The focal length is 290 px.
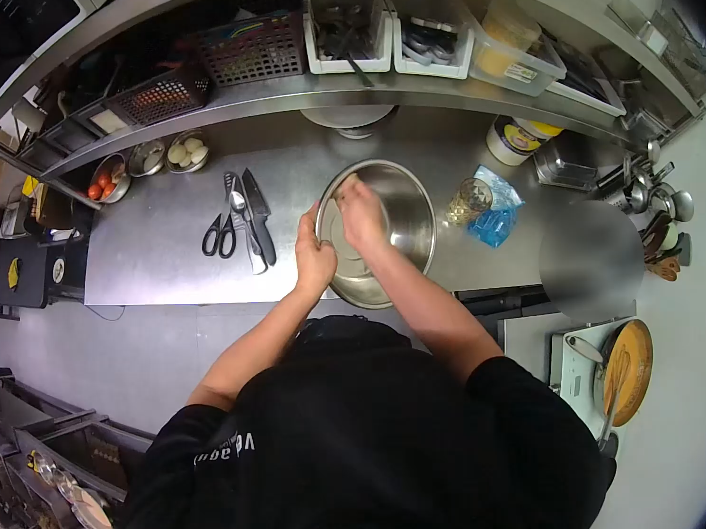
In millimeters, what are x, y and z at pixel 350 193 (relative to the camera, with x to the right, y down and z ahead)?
(-2, -118, 477)

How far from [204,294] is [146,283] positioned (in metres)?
0.188

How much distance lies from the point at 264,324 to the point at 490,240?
57.4cm

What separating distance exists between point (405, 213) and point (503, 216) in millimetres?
261

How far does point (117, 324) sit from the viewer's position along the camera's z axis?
53.16 inches

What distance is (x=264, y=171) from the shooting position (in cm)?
70.0

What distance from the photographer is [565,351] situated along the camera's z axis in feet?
1.758

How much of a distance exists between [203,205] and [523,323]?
0.863m

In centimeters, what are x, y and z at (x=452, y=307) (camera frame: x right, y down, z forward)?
(14.1, 5.8, 38.8)

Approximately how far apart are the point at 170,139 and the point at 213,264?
40.8cm

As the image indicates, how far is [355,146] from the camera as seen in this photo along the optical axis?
721 mm

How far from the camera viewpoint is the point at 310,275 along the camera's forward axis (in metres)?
0.419

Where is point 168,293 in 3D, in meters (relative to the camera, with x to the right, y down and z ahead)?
(-0.474, 0.072, 0.639)

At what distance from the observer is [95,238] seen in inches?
25.87

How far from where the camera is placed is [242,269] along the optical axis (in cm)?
65.2

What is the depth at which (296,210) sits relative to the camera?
67.8 centimetres

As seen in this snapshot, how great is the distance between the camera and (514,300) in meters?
0.636
